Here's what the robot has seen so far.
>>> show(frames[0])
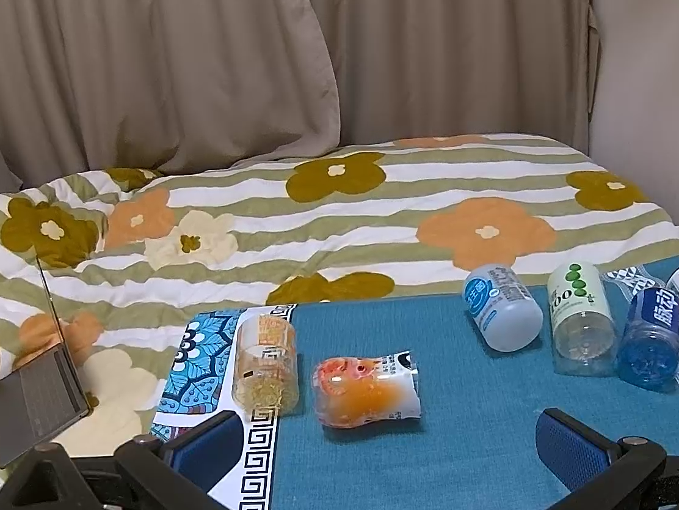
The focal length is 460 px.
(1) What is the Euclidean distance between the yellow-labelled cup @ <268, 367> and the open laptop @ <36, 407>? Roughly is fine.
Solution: 24 in
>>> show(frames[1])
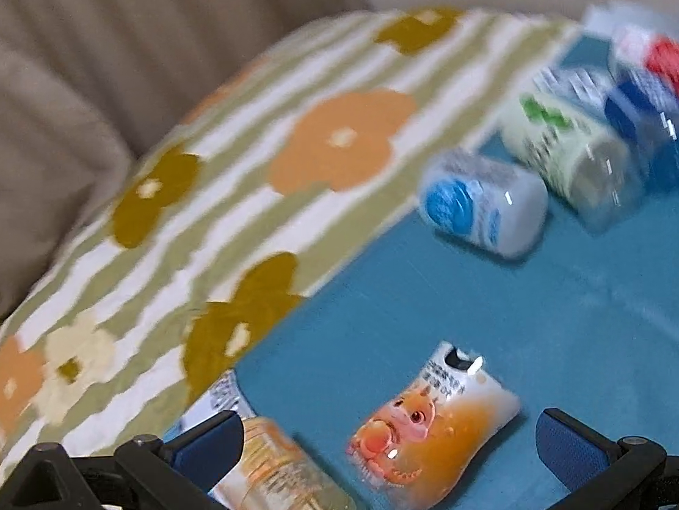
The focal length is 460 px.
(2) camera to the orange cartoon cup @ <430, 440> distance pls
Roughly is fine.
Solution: 8 in
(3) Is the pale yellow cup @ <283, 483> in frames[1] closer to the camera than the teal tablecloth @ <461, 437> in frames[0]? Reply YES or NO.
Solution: YES
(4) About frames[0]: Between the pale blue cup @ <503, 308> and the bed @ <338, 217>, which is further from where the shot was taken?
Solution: the bed
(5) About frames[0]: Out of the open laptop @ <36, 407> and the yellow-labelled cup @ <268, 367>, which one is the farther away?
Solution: the open laptop
